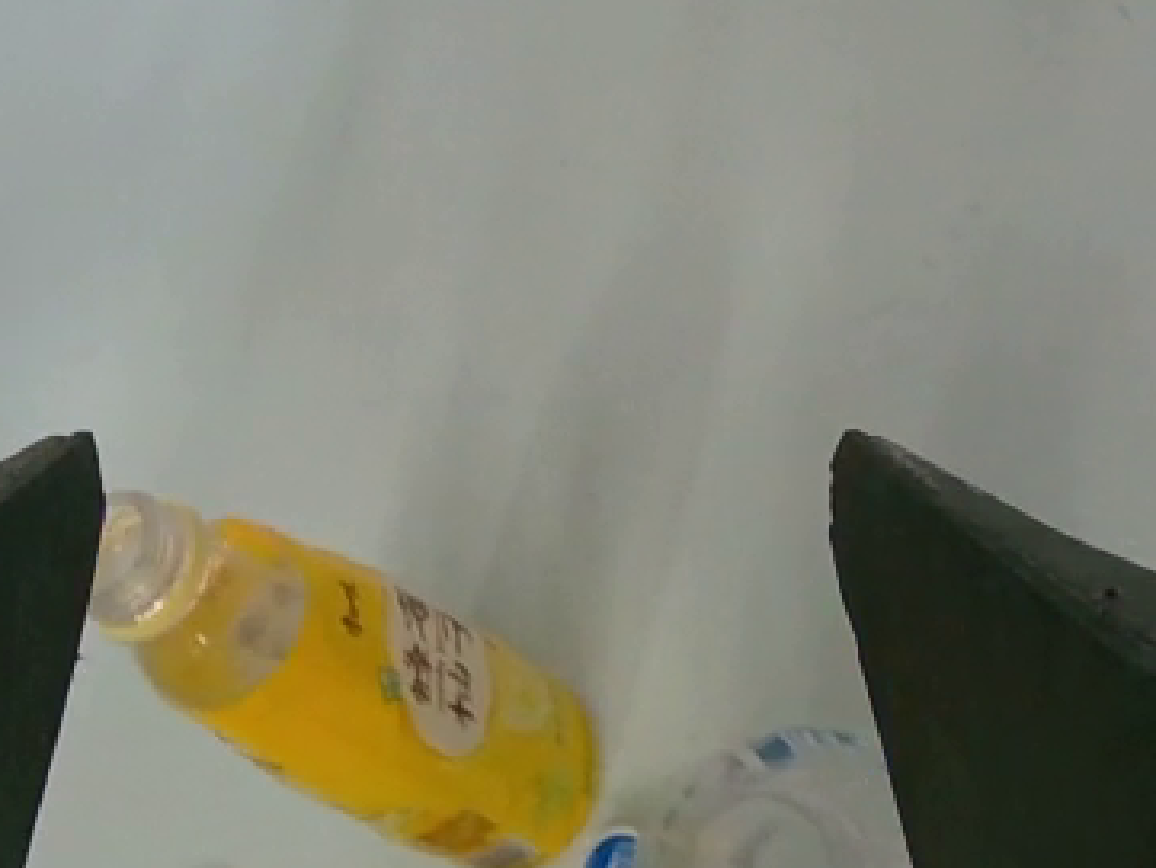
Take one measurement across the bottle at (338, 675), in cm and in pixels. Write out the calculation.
Physical size ≈ 5.4 cm
Opposite edges: (283, 780), (387, 584)
Size in the image = sqrt((387 - 283)^2 + (780 - 584)^2) = 222 px
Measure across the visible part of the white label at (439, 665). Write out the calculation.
Physical size ≈ 4.1 cm
Opposite edges: (430, 606), (455, 758)
Size in the image = sqrt((455 - 430)^2 + (758 - 606)^2) = 154 px
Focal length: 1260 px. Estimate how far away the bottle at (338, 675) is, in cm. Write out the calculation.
Depth = focal length * physical size / size in the image = 1260 * 5.4 / 222 = 30.6 cm
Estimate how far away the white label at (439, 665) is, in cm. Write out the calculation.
Depth = focal length * physical size / size in the image = 1260 * 4.1 / 154 = 33.5 cm
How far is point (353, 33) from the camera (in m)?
0.662
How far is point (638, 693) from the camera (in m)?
0.417
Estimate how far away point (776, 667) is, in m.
0.401
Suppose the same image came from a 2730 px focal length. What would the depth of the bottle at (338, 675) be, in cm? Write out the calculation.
Depth = focal length * physical size / size in the image = 2730 * 5.4 / 222 = 66.4 cm
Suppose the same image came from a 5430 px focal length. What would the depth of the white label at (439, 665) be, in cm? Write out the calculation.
Depth = focal length * physical size / size in the image = 5430 * 4.1 / 154 = 144.6 cm
